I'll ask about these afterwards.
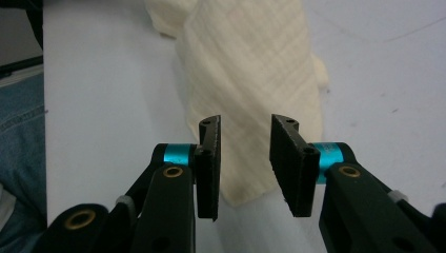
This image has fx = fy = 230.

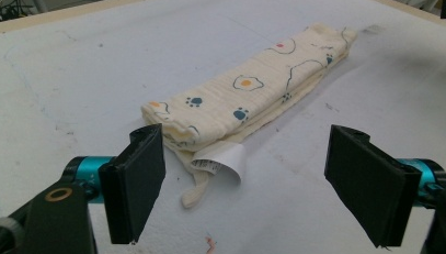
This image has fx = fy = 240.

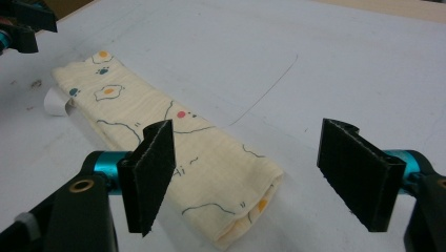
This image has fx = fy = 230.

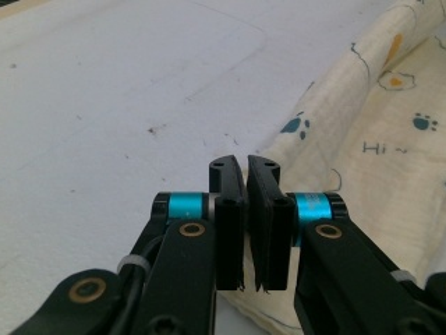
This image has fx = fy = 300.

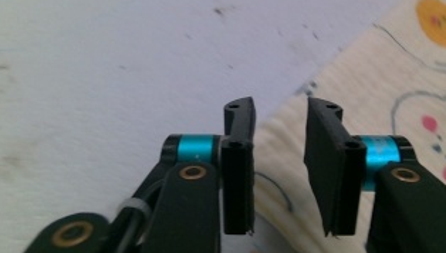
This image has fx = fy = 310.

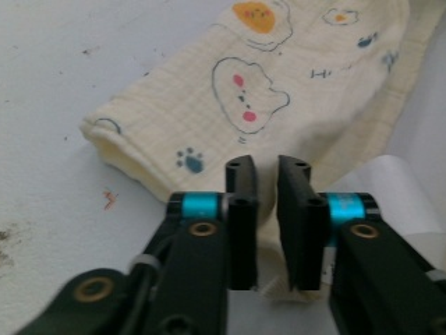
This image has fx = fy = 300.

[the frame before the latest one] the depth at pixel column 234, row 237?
Pixel column 234, row 237 sits about 11.6 cm away.
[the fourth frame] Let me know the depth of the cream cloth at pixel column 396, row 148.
About 20.5 cm from the camera.
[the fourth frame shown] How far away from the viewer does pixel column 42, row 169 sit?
Estimated at 18.8 cm.
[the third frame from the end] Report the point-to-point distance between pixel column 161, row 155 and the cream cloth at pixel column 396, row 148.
Straight line: 15.7 cm.
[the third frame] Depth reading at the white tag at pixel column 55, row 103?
Somewhere near 26.2 cm.
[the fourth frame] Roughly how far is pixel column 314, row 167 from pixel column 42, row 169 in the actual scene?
Roughly 16.6 cm in a straight line.
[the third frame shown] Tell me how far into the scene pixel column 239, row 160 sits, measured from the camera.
That's 16.8 cm.
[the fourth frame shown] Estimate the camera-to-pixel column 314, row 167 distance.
I'd estimate 16.2 cm.
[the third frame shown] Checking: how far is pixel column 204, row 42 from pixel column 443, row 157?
Just about 26.0 cm.
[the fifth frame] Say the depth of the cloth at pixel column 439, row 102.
That's 15.0 cm.
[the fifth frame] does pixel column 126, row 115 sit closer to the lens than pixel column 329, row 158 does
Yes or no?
No.
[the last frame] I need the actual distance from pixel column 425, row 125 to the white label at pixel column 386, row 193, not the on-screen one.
~6.9 cm
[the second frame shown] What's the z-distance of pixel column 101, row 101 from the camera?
Pixel column 101, row 101 sits about 23.4 cm away.
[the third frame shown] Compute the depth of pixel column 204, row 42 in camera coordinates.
29.6 cm or so.
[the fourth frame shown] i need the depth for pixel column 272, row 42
It's roughly 29.4 cm from the lens.
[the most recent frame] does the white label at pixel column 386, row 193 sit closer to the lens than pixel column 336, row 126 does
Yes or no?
Yes.
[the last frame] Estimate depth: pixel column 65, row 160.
I'd say 16.9 cm.
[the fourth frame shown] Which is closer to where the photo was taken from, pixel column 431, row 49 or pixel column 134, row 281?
Pixel column 134, row 281 is closest.
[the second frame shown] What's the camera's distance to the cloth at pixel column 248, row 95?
Roughly 22.3 cm.
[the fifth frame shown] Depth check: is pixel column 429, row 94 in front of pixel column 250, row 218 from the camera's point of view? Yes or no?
No.
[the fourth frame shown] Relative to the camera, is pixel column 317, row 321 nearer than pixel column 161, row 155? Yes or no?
Yes.
